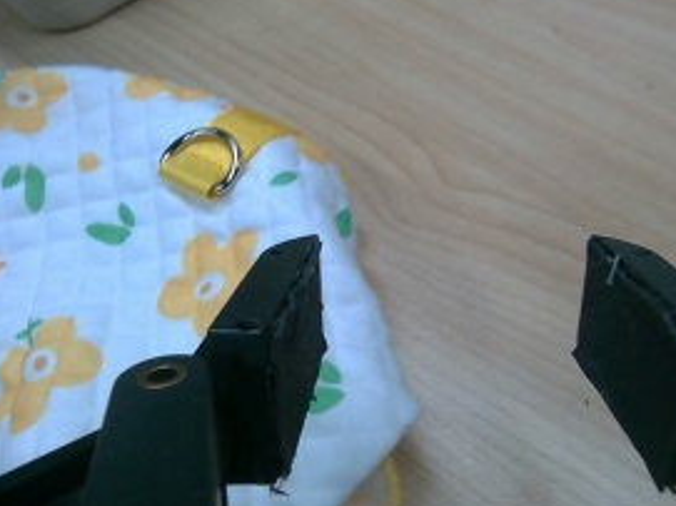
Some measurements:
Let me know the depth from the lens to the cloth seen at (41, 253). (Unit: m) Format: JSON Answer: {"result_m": 0.164}
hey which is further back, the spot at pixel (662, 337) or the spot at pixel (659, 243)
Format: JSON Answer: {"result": "spot at pixel (659, 243)"}
